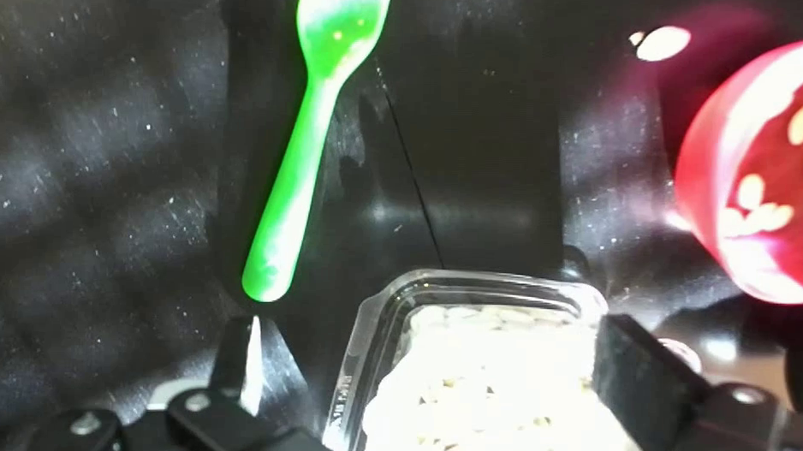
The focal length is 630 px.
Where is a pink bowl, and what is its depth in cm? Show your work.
Pixel: (710, 165)
Edges: (764, 54), (764, 300)
Size in pixels = 300 - 54 = 246 px
Physical size ~ 10.9 cm
Distance = focal length * physical size / size in pixels = 630 * 10.9 / 246 = 27.9 cm
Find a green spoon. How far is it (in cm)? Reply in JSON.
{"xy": [300, 165], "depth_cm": 26.1}
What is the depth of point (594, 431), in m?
0.300
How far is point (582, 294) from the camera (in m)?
0.322
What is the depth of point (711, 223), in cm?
27.1
